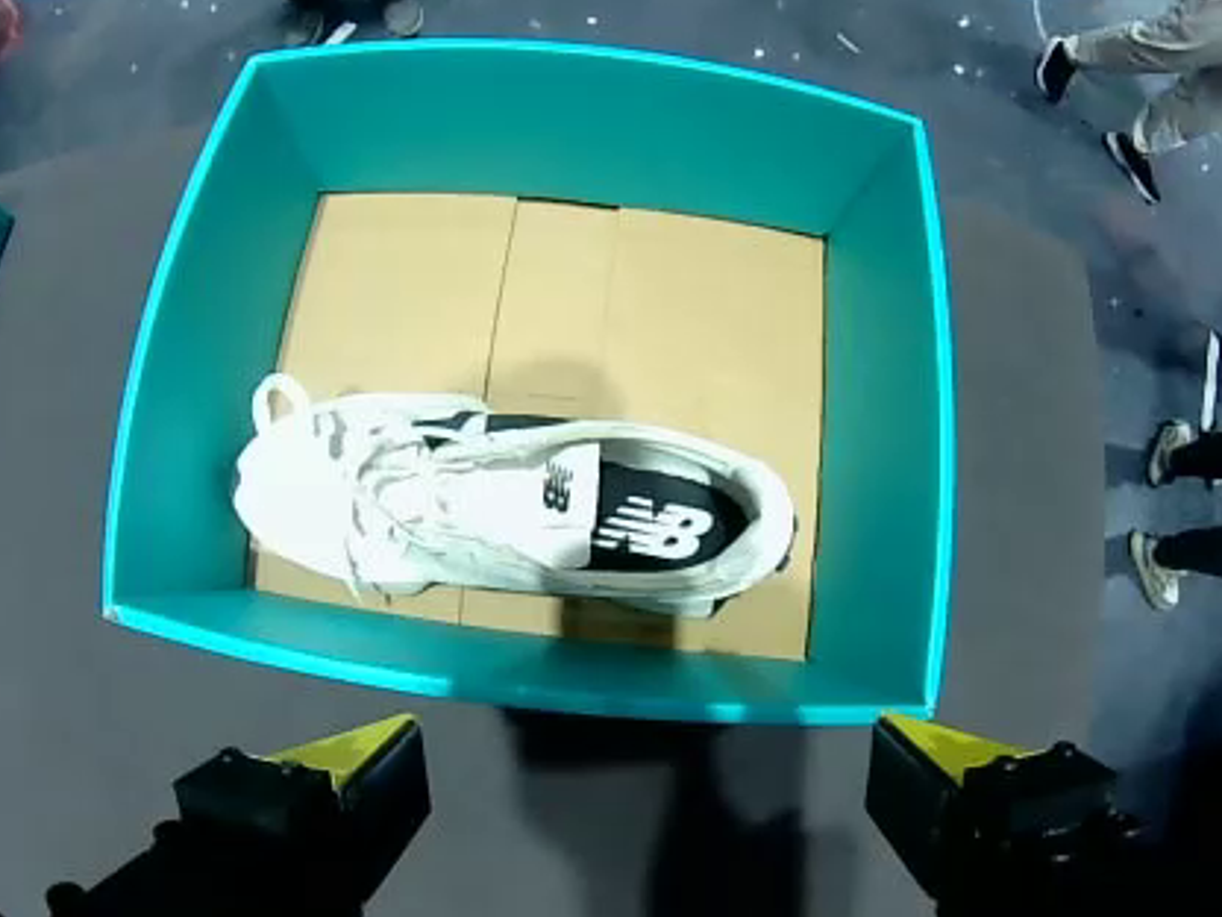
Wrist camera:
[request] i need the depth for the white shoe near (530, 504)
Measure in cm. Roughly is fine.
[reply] 26 cm
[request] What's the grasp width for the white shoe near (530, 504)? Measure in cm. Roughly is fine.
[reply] 8 cm
